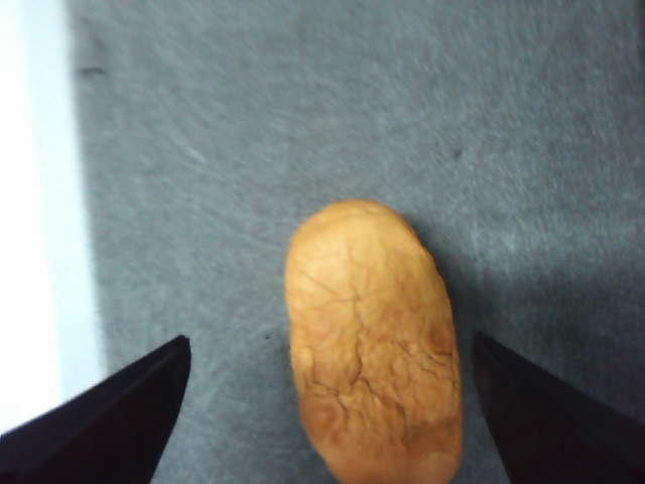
Q1. The potato is to the right of the end effector, true? True or false?
A1. true

Q2. Estimate how far from the lens the potato is. Answer in metres. No need to be exact.
A2. roughly 0.13 metres

